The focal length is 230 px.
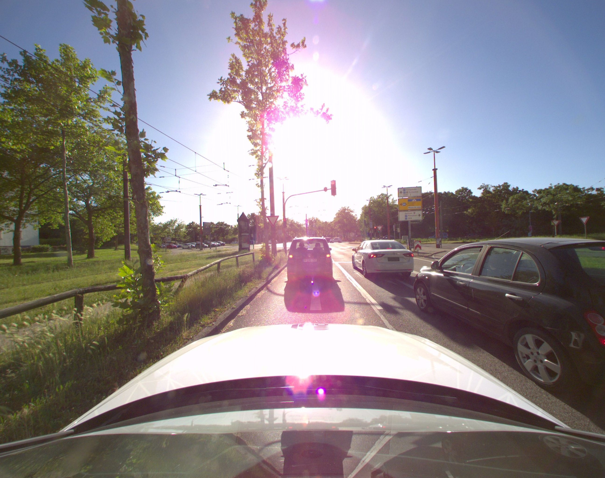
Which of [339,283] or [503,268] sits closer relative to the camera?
[503,268]

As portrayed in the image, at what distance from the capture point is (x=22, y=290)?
267 inches

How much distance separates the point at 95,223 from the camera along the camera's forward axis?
1244 inches

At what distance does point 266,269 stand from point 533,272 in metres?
8.72

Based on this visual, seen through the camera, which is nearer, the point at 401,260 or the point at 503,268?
the point at 503,268

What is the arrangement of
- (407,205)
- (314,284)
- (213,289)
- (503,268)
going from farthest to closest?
(407,205) > (314,284) > (213,289) > (503,268)

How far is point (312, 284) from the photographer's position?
756 centimetres

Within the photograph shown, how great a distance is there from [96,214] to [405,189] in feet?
123

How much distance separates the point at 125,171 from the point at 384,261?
25.0 feet

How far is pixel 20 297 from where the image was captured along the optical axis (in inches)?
242

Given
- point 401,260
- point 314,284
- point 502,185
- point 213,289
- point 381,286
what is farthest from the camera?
point 502,185

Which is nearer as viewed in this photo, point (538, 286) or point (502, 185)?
point (538, 286)

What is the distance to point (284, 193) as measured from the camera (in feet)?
132

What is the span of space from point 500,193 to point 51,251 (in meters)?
96.6

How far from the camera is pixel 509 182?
198 feet

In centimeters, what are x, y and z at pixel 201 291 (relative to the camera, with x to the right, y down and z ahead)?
(-240, 121, 515)

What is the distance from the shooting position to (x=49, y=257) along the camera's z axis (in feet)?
96.7

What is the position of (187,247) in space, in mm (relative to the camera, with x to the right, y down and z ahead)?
(-33553, 2814, 63799)

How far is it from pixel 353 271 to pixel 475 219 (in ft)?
225

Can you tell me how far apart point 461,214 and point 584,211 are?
2372 cm

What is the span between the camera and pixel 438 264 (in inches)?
166

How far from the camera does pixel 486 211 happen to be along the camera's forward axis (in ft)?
204

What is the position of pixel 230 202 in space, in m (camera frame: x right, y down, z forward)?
(-7.54, -3.41, 22.23)
